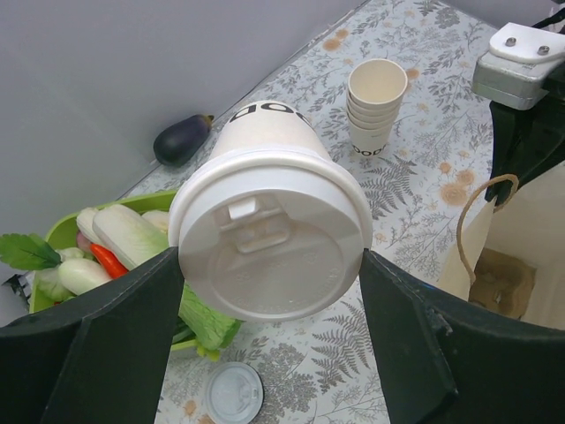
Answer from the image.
(1) distance camera point 245,110
Use a full sentence.
Solution: The range from the camera to point 245,110 is 214 mm.
(2) Compare point 248,158 with point 134,283: which one is closer to the camera? Use a full sentence.
Solution: In the comparison between point 248,158 and point 134,283, the closer to the camera is point 134,283.
(3) What's the length of the vector from point 485,354 to point 184,270? Use a full sentence.
Solution: Measured point to point, point 485,354 and point 184,270 are 112 mm apart.
(4) Camera-to-point 403,354 range? Use a full sentence.
Solution: From where the picture was taken, point 403,354 is about 98 mm away.
